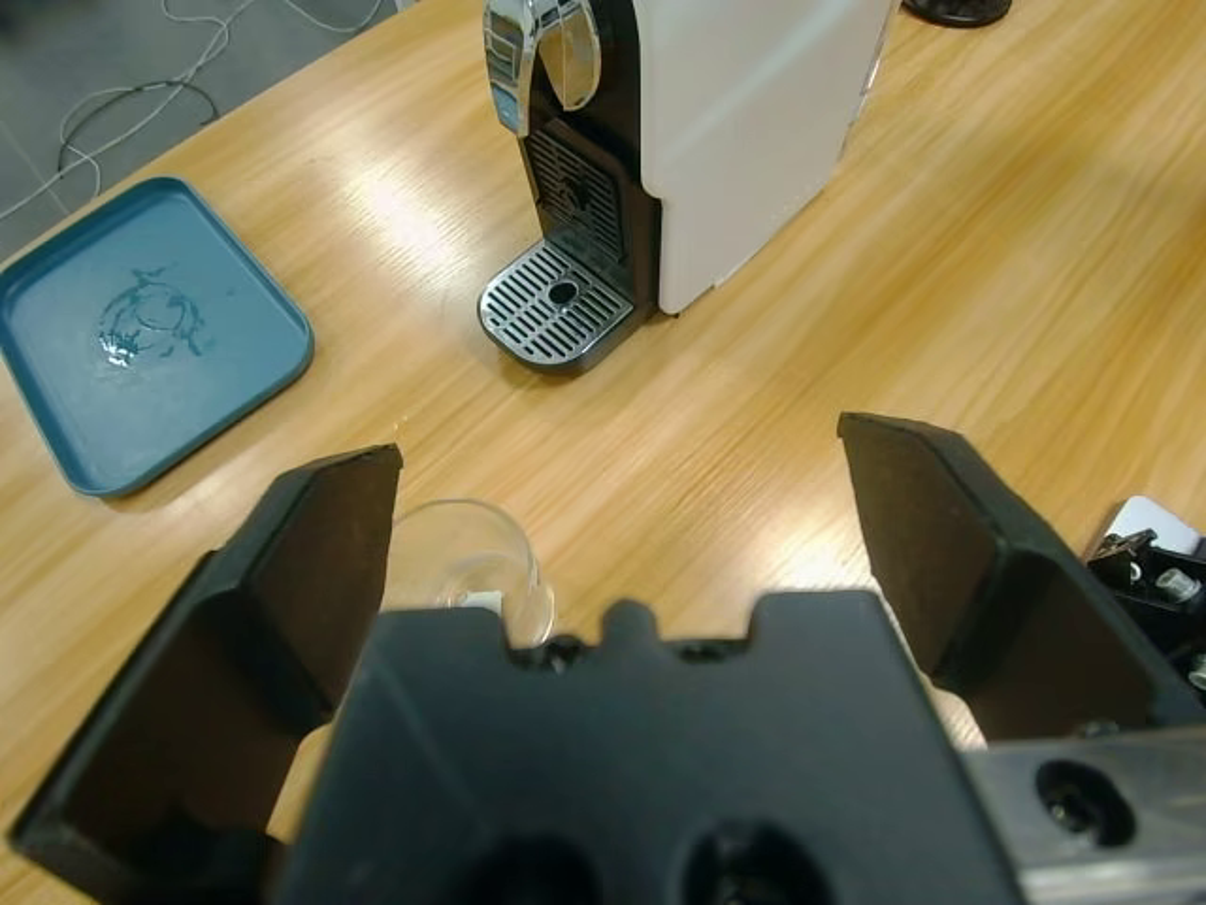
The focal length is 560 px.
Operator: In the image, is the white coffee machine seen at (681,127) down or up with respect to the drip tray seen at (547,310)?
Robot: up
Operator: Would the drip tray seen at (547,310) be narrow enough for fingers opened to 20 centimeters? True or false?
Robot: true
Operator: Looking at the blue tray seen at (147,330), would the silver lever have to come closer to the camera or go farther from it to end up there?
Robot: farther
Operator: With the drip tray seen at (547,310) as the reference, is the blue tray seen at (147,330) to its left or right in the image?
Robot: left
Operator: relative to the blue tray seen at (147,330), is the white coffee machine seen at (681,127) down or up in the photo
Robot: up
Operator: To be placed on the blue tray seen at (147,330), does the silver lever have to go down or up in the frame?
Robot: down
